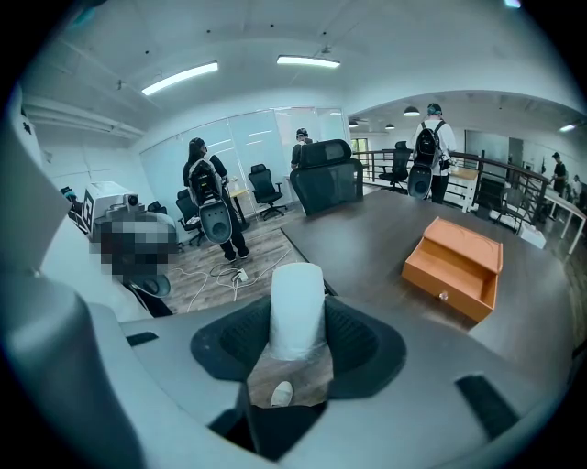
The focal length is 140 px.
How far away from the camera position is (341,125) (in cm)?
344.1

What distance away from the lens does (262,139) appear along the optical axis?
282.4 cm

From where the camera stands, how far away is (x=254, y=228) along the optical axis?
270.4cm

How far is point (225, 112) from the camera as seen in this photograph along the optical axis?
7.461ft

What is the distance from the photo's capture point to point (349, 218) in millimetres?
659

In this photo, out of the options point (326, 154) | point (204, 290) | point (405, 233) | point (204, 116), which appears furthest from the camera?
point (204, 116)

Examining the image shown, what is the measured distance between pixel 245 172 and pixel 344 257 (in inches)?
125.69

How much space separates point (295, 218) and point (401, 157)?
2688 mm

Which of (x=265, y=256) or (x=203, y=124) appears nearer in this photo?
(x=265, y=256)

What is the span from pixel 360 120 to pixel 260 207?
16.288ft

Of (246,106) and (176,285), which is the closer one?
(176,285)

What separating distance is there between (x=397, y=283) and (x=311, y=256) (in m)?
0.28

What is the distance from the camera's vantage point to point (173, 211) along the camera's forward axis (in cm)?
255.4

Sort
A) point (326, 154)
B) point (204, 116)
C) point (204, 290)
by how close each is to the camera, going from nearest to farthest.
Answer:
1. point (326, 154)
2. point (204, 290)
3. point (204, 116)

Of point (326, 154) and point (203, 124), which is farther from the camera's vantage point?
point (203, 124)

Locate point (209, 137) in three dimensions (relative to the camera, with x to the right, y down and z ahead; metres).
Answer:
(-1.875, -2.059, 2.386)

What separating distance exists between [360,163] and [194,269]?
247.5 centimetres

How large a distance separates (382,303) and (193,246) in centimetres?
324.1

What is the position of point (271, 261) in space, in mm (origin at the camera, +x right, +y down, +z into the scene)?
(-317, 375, 1736)

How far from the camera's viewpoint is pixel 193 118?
81.16 inches

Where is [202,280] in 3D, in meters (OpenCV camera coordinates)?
(-1.247, 0.648, 1.591)

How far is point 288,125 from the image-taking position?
2906 mm

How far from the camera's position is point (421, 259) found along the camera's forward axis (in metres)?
0.33
